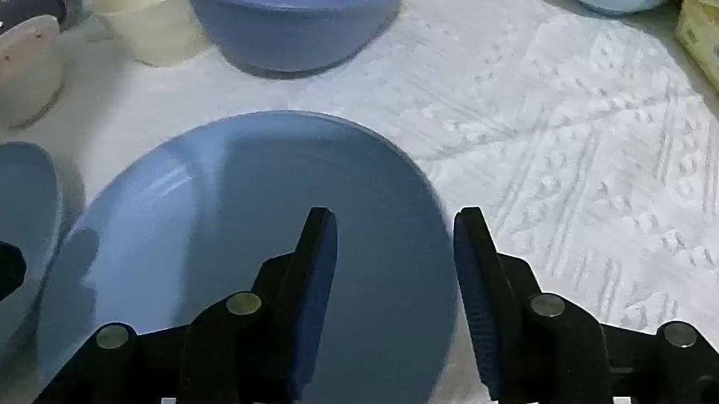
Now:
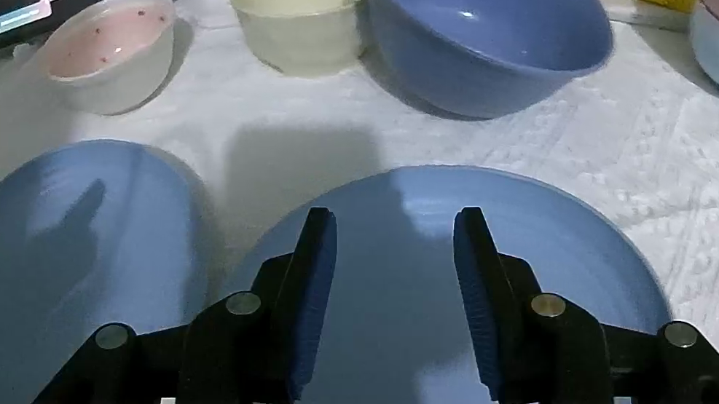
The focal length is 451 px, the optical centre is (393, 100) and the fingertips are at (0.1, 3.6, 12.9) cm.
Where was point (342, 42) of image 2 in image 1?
[187, 26]
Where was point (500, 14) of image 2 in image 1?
out of view
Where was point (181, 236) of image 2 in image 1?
[54, 218]
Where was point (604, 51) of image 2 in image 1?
out of view
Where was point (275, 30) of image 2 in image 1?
[125, 26]
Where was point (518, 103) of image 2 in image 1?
[338, 49]
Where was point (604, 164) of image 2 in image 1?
[435, 98]
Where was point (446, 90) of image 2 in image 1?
[269, 51]
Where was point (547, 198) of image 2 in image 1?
[337, 131]
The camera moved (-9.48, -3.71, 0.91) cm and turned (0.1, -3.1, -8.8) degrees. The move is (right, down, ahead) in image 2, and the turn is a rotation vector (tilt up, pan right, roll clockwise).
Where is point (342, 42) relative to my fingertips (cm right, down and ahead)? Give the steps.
Same point in image 1: (187, 26)
Lens distortion: too large to triangulate
Depth by eye ≈ 30.8 cm
Right of the camera = (x - centre x) * depth / focal length = (342 - 393) * 30.8 / 451 = -3.5 cm
Down from the camera = (y - centre y) * depth / focal length = (42 - 100) * 30.8 / 451 = -4.0 cm
Offset = (right, down, depth) - fingertips = (-3.5, -4.0, 30.8) - (0.1, 3.6, 12.9) = (-3.6, -7.6, 17.9) cm
Between the fingers? no
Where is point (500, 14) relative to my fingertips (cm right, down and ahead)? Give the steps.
Same point in image 1: out of view, so can't triangulate
Depth by eye ≈ 32.9 cm
Right of the camera ≈ 8.1 cm
Down from the camera ≈ -6.5 cm
Offset = (right, down, depth) - fingertips = (8.1, -6.5, 32.9) - (0.1, 3.6, 12.9) = (8.0, -10.1, 20.0) cm
Between the fingers? no
